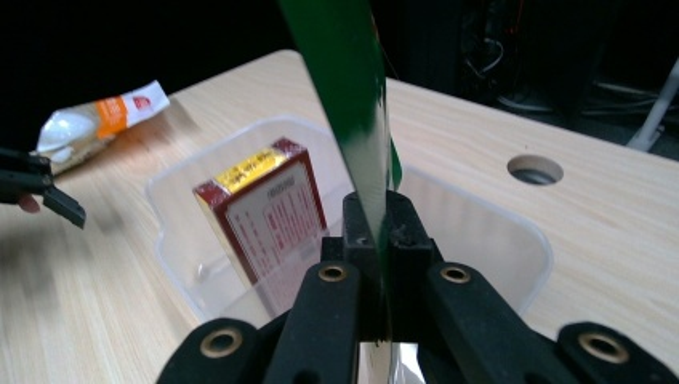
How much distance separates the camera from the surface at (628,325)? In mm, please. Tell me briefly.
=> Roughly 219 mm.
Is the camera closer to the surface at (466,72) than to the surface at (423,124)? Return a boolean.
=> False
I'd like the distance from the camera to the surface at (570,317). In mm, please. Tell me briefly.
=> Depth: 228 mm.
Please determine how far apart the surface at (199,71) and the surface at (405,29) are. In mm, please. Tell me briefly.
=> Best guess: 820 mm.
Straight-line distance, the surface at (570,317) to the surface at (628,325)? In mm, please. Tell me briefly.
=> About 32 mm apart.
